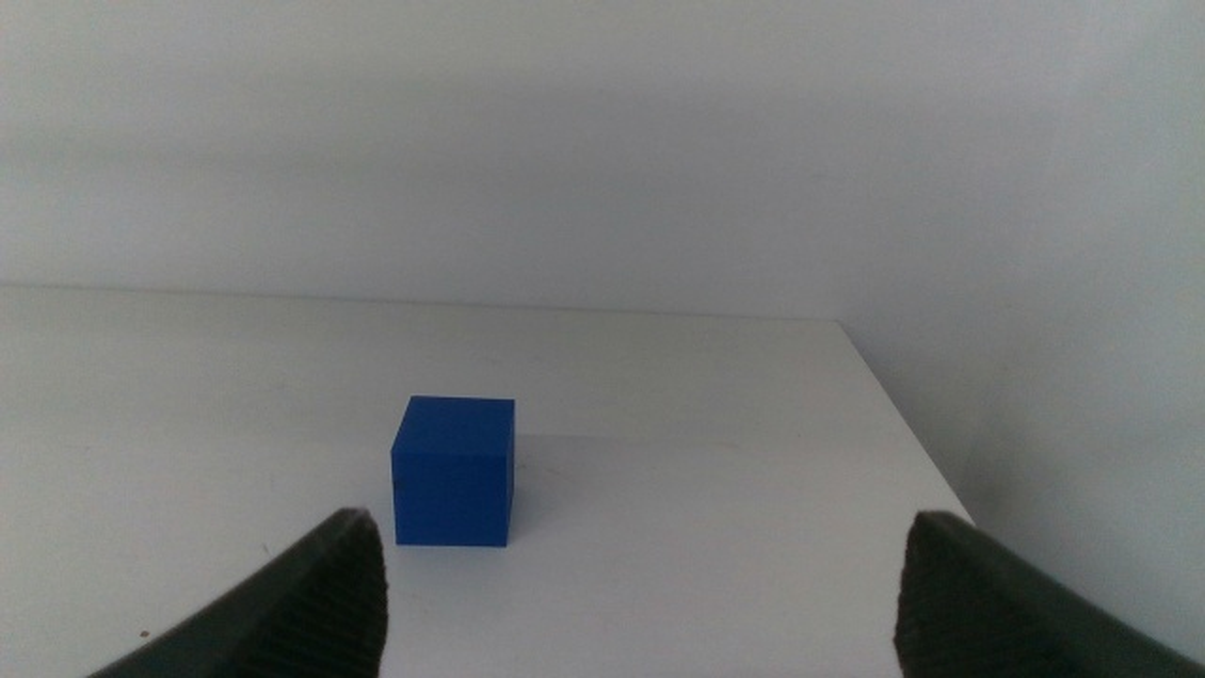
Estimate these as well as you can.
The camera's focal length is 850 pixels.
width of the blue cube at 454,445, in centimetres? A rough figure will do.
It measures about 5 cm.

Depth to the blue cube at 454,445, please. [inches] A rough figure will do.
15 in, roughly.

